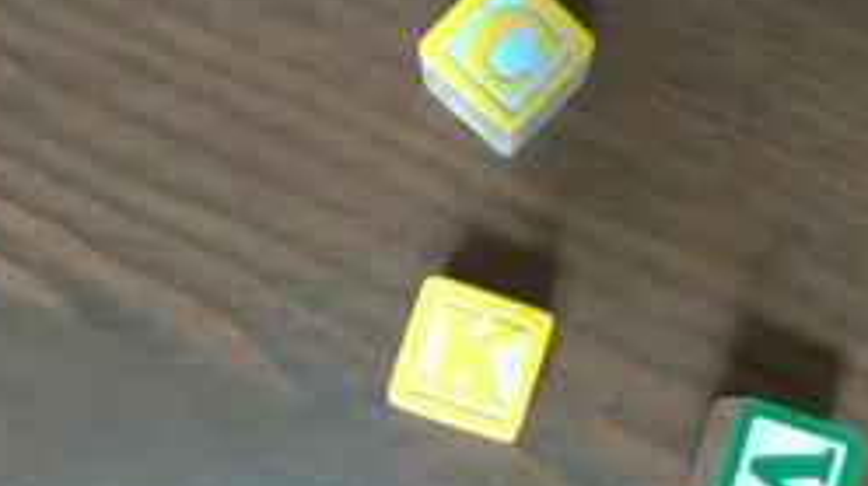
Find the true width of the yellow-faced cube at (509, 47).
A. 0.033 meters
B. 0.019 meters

A.

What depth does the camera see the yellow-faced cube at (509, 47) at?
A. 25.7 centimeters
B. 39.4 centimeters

A.

